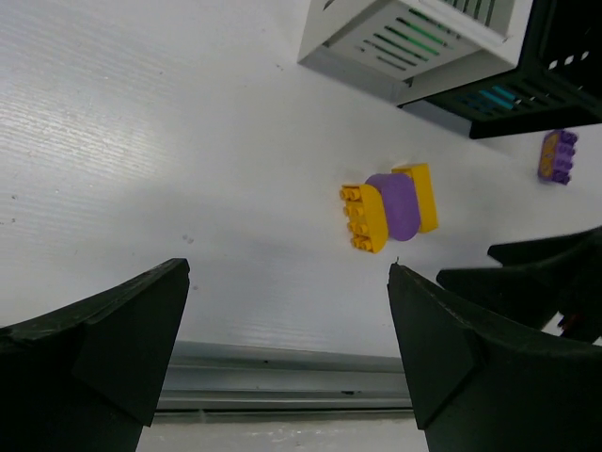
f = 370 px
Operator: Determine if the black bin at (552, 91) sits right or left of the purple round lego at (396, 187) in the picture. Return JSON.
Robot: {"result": "right"}
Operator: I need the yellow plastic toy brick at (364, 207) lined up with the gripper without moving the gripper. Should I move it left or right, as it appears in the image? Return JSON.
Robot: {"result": "left"}
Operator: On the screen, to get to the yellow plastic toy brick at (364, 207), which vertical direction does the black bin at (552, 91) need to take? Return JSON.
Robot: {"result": "down"}
